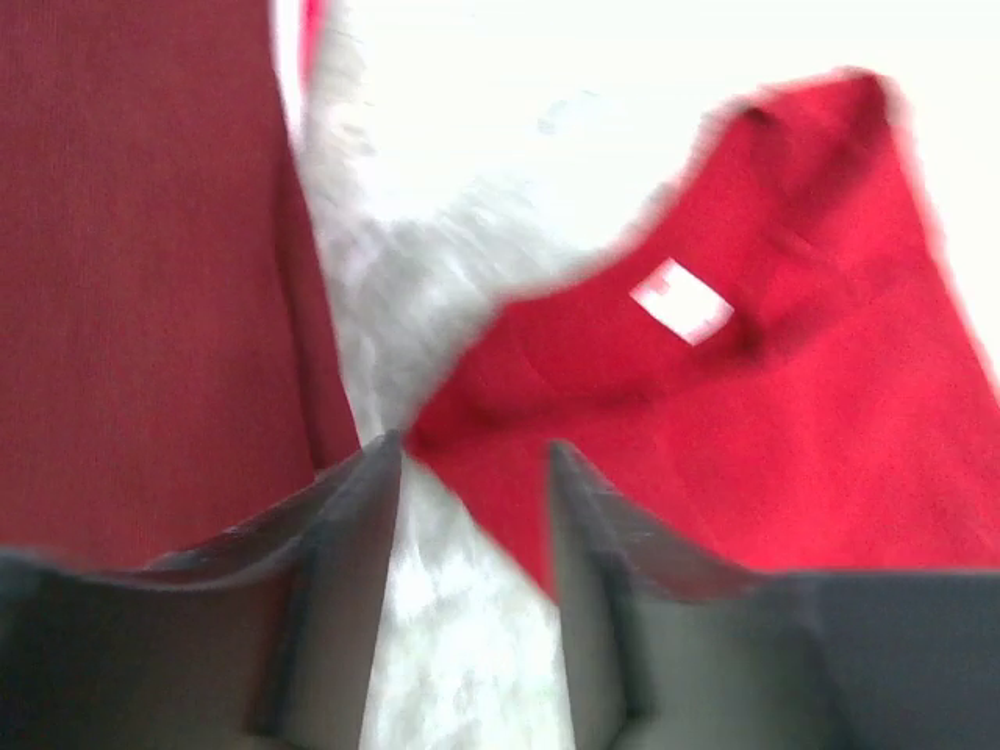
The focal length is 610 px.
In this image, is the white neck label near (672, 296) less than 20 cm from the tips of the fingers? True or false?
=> true
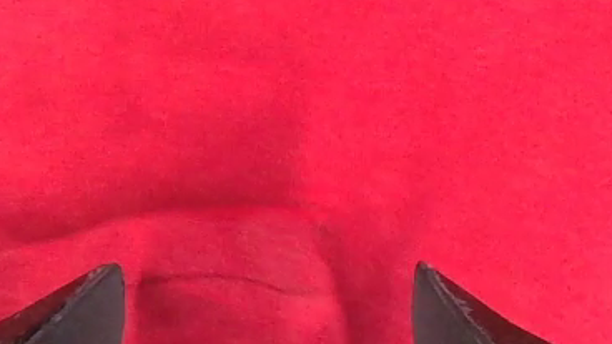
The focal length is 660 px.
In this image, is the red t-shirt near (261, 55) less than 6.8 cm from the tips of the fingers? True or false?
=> true
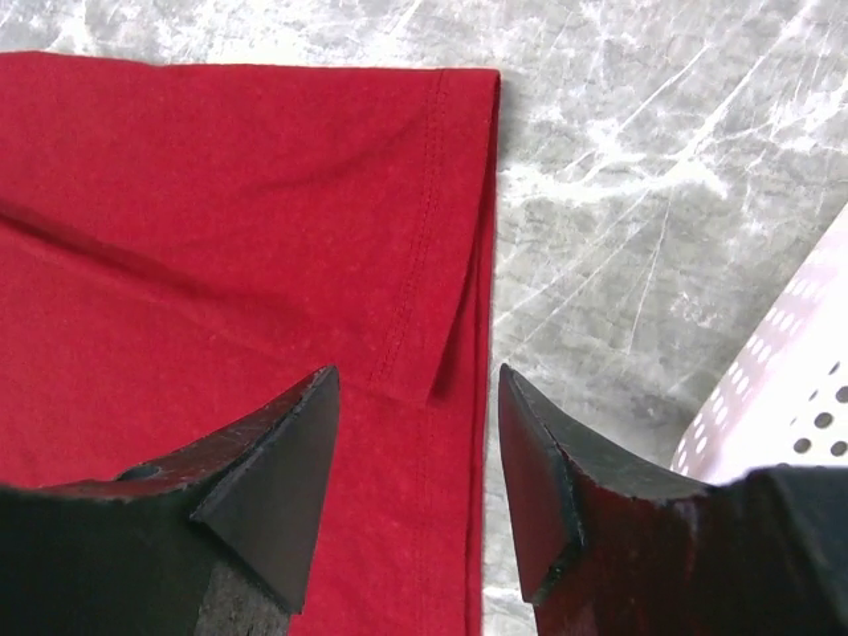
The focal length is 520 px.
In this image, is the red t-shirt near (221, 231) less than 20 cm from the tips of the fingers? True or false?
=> true
